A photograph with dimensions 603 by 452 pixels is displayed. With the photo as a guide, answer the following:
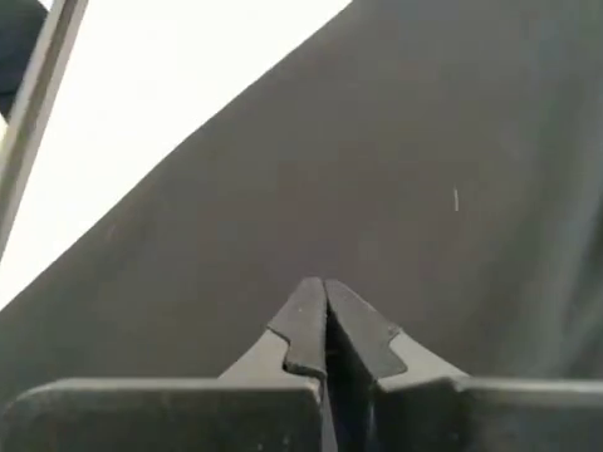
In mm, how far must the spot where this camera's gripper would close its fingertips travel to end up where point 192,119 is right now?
132

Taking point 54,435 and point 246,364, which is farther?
point 246,364

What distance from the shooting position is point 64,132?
0.190 metres

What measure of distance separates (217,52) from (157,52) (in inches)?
1.28

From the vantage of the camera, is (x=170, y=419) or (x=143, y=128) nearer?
(x=170, y=419)

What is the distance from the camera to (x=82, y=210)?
0.177 m

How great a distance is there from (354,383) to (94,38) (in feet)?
0.748

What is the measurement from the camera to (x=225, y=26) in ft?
0.752

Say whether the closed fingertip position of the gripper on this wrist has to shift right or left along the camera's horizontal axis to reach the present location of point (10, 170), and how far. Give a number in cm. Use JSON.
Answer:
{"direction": "left", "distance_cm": 13.9}

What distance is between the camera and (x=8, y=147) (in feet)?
0.595

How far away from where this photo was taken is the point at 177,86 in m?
0.210

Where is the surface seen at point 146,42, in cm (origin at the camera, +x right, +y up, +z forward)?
(-8.5, 10.1, 21.7)

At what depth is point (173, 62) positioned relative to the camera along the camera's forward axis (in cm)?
21.5

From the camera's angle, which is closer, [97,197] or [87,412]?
[87,412]

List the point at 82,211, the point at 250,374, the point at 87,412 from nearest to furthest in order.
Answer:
the point at 87,412
the point at 250,374
the point at 82,211

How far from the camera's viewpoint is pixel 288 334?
72mm

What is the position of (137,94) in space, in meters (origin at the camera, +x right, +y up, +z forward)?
(-0.084, 0.067, 0.204)

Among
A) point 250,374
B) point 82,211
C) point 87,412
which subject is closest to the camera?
point 87,412

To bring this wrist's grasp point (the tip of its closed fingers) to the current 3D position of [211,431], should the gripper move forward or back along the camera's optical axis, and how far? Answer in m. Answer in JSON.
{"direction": "back", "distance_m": 0.075}

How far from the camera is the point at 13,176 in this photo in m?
0.179

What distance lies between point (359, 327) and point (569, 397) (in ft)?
0.141

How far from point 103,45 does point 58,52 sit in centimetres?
2.4

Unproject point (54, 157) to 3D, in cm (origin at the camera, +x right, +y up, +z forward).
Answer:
(-11.7, 3.2, 18.5)

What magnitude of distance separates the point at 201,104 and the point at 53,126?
0.073 metres

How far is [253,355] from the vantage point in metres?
0.065

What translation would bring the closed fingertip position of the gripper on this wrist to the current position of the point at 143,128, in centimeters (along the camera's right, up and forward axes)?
(-8.2, 6.7, 8.7)

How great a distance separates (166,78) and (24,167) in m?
0.082
